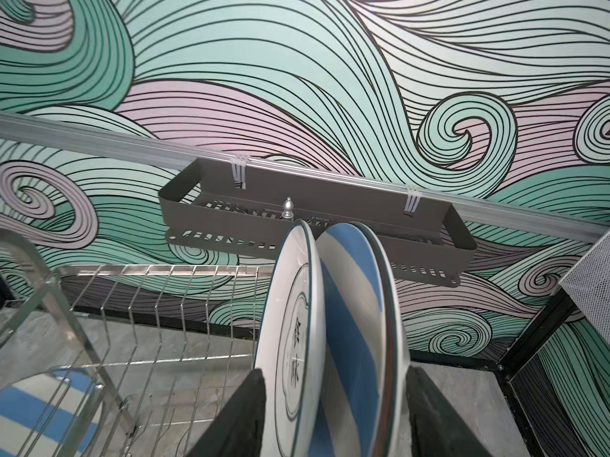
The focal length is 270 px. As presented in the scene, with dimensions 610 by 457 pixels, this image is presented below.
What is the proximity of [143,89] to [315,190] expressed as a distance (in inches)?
11.16

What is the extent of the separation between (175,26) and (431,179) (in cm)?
41.9

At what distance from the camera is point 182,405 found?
51.9cm

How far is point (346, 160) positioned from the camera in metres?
0.43

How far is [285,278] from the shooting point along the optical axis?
259mm

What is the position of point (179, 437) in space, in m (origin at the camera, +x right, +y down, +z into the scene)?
(-0.207, 0.328, 0.479)

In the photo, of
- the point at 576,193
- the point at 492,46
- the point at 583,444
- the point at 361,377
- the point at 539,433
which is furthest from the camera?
the point at 539,433

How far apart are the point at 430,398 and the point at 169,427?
0.56 meters

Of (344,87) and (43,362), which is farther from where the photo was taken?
(43,362)

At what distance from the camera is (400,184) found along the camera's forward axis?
43.4 cm

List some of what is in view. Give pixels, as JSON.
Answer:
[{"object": "blue-and-white striped round plate", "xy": [354, 316]}]

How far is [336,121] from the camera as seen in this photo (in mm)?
404

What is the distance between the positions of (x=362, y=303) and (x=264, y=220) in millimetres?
183

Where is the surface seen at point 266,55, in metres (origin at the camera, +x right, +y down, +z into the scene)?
(-0.050, -0.220, 0.374)

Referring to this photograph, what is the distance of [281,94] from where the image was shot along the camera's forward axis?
39.8 centimetres

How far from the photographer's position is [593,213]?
16.36 inches

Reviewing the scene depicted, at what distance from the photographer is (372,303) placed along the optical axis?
0.16 metres

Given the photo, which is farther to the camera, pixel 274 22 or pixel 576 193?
pixel 576 193
